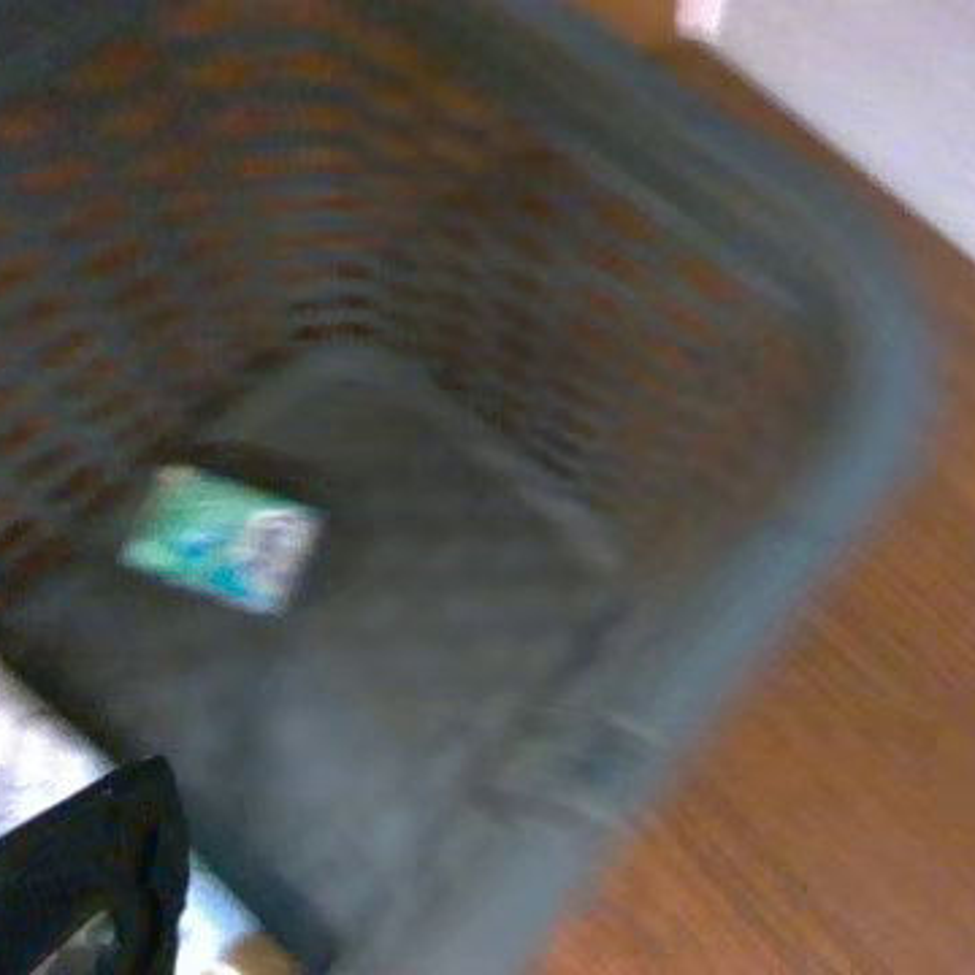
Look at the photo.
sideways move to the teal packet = left by 18 centimetres
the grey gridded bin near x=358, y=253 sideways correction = left by 11 centimetres
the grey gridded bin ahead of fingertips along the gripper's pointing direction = 35 centimetres
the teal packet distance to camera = 44 centimetres
